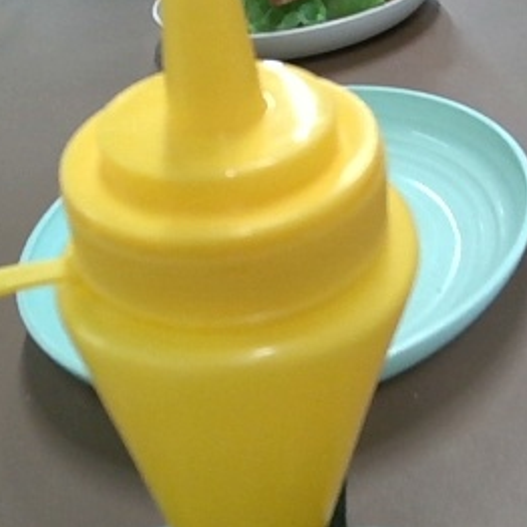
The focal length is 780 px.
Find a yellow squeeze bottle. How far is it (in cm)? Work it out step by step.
Location: (234, 288)
Opposite edges: (70, 224), (397, 323)
Apparent span = sqrt((397 - 70)^2 + (323 - 224)^2) = 342 px
Physical span: about 3.7 cm
Depth = focal length * physical span / apparent span = 780 * 3.7 / 342 = 8.4 cm
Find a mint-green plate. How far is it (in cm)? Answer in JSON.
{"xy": [463, 173], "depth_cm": 32.7}
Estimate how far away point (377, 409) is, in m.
0.245
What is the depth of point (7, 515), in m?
0.233
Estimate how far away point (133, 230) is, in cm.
7.7
